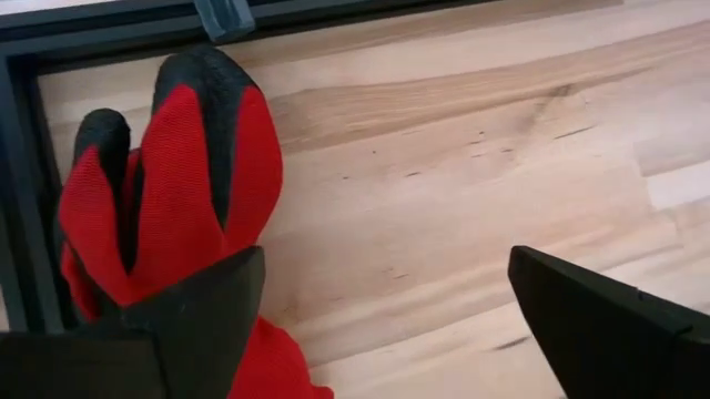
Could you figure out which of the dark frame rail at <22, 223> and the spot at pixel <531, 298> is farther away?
The dark frame rail at <22, 223>
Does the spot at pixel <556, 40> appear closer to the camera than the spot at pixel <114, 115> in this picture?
No
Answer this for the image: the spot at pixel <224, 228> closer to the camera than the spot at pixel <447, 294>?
Yes
